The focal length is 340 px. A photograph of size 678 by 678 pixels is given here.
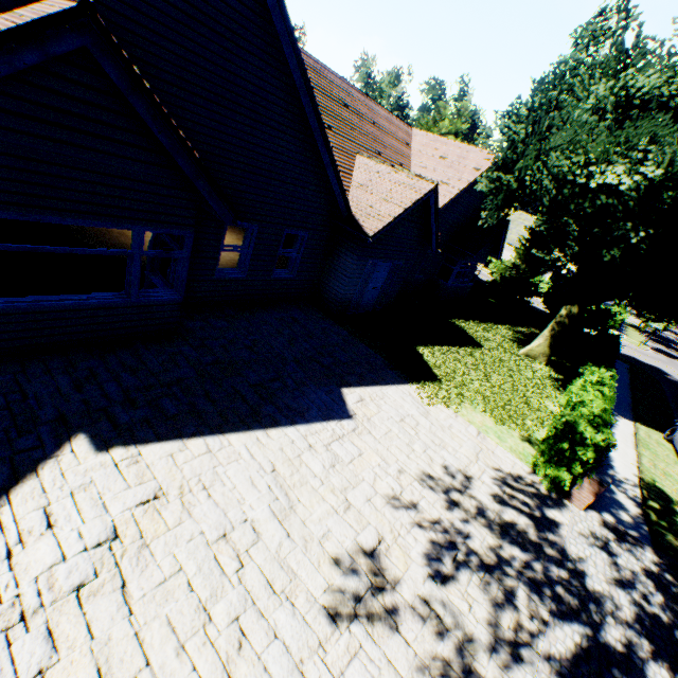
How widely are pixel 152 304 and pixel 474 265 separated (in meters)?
24.0

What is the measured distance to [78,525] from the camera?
4.18 metres

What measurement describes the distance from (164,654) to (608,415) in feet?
34.9

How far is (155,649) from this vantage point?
3496 millimetres

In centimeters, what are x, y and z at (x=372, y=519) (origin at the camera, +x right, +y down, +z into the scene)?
(56, 305, 573)

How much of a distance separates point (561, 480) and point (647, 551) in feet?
6.90

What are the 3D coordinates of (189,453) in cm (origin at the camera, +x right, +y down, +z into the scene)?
(-246, 189, 556)

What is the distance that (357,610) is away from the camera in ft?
14.7

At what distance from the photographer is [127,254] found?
6441mm

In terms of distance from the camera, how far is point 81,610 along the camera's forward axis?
3.55 metres

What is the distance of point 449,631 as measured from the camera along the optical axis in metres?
4.65

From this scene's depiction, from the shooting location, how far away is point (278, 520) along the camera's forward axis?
16.8ft

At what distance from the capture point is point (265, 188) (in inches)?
355

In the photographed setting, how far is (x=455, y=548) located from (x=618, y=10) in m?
17.8

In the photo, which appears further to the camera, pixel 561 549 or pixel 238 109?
pixel 238 109

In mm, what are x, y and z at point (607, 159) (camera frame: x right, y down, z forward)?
(7742, -5177, 9773)

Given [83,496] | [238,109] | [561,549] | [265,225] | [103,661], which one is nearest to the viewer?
[103,661]

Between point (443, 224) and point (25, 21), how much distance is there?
1653 cm

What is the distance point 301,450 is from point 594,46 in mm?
15676

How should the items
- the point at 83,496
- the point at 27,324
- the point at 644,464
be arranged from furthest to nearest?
the point at 644,464, the point at 27,324, the point at 83,496

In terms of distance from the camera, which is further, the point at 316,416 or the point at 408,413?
the point at 408,413

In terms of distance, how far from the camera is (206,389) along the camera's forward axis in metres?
6.97

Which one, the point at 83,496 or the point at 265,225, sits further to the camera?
the point at 265,225
